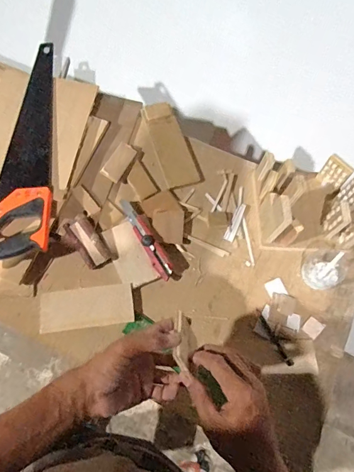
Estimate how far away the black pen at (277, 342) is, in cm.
64.1
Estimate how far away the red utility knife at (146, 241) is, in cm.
68.1
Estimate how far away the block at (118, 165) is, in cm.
75.6
